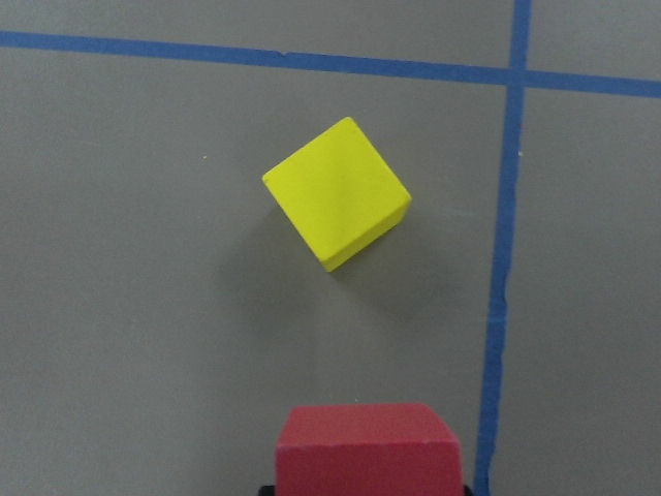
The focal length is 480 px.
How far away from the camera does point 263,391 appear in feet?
0.789

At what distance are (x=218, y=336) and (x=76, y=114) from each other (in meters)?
0.146

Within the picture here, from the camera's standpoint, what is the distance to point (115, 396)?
24.5 centimetres

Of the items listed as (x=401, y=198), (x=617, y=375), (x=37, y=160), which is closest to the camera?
(x=401, y=198)

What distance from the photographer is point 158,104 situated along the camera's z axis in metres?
0.262

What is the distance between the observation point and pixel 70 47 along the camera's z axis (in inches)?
10.56

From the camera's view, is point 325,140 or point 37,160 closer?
point 325,140

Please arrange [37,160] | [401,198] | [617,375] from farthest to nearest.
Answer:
[37,160], [617,375], [401,198]

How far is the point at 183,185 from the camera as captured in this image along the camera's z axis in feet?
0.838

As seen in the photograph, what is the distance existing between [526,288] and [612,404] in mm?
69

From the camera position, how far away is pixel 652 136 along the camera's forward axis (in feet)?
0.808

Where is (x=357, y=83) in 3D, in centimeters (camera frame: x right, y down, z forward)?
(1.5, -8.9, 25.7)

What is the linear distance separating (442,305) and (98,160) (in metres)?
0.198

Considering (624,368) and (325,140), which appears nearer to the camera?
(325,140)

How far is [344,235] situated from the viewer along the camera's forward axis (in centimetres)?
19.3

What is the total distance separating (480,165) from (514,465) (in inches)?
5.87

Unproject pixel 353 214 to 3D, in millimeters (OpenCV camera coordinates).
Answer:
(9, -14, 194)

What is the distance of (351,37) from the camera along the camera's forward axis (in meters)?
0.260

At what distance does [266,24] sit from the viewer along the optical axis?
0.865 feet

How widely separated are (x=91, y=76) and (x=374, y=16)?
0.524 ft

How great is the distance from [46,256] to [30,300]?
0.024 m

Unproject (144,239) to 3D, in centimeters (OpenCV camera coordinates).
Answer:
(-9.8, -0.6, 25.3)
